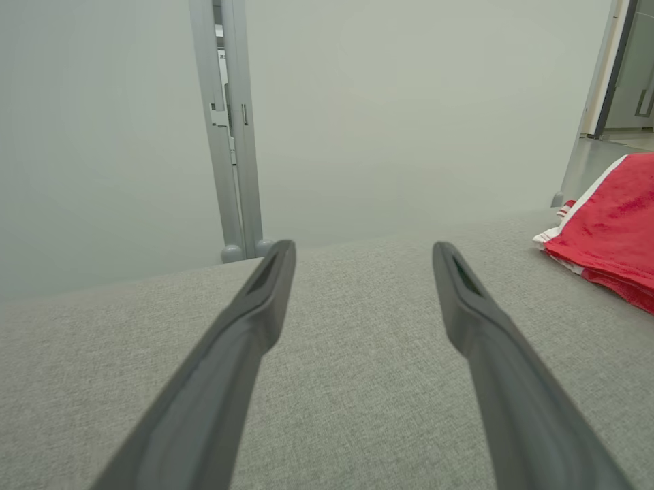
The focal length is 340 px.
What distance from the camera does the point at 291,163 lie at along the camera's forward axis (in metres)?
0.653

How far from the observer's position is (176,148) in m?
0.571

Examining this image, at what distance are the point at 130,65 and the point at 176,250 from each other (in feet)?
1.035

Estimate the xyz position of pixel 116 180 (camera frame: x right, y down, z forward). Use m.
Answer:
(-0.344, -0.107, 0.559)

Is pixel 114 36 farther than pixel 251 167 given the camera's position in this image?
No

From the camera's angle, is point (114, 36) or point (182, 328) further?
point (114, 36)

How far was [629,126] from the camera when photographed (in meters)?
3.422

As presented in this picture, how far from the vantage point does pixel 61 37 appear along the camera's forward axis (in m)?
0.458

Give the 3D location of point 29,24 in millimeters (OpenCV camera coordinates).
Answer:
(-400, -296, 439)

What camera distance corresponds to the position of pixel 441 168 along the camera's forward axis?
790mm

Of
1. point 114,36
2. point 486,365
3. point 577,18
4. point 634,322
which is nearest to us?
point 486,365

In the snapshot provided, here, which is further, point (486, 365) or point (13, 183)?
point (13, 183)

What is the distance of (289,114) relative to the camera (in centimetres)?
61.1

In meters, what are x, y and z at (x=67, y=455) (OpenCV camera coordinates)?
(-0.131, 0.107, 0.173)

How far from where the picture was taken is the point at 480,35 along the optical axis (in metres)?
0.675

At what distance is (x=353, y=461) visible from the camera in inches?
6.54

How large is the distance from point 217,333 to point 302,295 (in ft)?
0.733

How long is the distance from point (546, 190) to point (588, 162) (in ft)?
6.470

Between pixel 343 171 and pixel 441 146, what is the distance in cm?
25.6

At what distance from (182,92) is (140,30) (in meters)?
0.097

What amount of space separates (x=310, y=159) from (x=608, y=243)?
19.88 inches

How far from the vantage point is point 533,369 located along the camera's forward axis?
0.207ft

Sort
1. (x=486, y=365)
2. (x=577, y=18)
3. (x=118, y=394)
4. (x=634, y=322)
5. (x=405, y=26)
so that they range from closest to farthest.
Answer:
(x=486, y=365), (x=118, y=394), (x=634, y=322), (x=405, y=26), (x=577, y=18)
